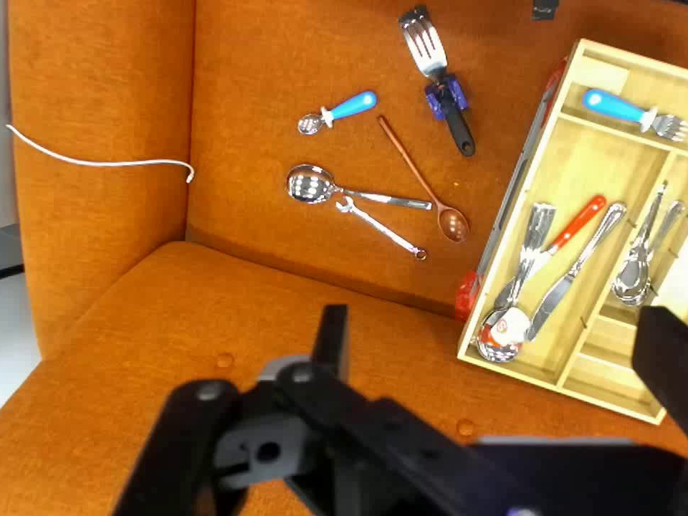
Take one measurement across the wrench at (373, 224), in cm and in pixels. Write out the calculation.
Real span ≈ 16.0 cm
Edges: (345, 204), (423, 259)
Apparent span = √((423 - 345)² + (259 - 204)²) = 95 px
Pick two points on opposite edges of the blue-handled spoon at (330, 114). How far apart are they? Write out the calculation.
Real span ≈ 13.3 cm
Edges: (298, 128), (376, 96)
Apparent span = √((376 - 298)² + (128 - 96)²) = 84 px
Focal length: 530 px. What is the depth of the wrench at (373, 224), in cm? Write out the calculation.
Depth = focal length × real span / apparent span = 530 × 16.0 / 95 = 89.3 cm
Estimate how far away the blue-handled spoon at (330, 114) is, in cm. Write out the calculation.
Depth = focal length × real span / apparent span = 530 × 13.3 / 84 = 83.9 cm
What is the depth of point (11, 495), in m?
0.573
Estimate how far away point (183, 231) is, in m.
0.948
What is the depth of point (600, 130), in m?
0.619
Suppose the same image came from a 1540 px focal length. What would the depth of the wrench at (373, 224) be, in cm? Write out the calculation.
Depth = focal length × real span / apparent span = 1540 × 16.0 / 95 = 259.4 cm
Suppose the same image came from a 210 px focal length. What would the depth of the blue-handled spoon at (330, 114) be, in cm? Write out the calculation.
Depth = focal length × real span / apparent span = 210 × 13.3 / 84 = 33.2 cm
